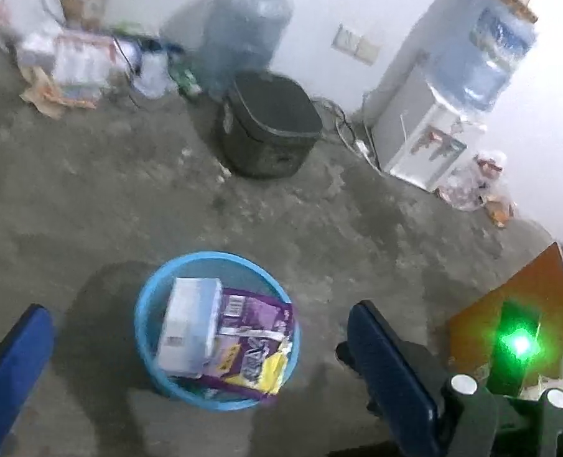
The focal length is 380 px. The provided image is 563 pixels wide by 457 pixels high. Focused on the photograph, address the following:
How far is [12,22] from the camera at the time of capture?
861mm

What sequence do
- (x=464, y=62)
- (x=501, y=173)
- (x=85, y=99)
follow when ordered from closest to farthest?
(x=85, y=99) < (x=464, y=62) < (x=501, y=173)

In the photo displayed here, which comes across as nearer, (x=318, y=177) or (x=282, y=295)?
(x=282, y=295)

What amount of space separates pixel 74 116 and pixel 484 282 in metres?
1.500

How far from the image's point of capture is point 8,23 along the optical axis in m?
0.859

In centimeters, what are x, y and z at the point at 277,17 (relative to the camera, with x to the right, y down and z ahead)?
(1.1, -63.9, 104.2)

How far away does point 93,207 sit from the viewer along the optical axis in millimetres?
806

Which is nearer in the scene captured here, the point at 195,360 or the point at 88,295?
the point at 195,360

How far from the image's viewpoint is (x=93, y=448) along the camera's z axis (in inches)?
21.14

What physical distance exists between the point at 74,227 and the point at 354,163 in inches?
37.43

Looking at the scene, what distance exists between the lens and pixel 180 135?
1.058 meters

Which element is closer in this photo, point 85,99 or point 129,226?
point 129,226

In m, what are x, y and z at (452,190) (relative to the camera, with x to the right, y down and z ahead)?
(0.719, -0.143, 1.475)

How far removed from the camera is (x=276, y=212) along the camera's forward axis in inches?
40.92

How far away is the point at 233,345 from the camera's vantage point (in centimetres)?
54.8

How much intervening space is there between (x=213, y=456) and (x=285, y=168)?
0.749 metres

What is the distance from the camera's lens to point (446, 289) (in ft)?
3.866

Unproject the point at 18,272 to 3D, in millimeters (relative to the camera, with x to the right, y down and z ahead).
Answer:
(-526, 98, 641)

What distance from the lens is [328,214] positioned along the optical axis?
1126 millimetres

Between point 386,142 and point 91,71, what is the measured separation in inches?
41.80

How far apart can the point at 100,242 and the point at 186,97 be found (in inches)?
24.48

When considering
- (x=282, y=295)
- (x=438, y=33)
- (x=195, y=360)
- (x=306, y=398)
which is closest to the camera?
(x=195, y=360)

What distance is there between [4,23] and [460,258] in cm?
178.2
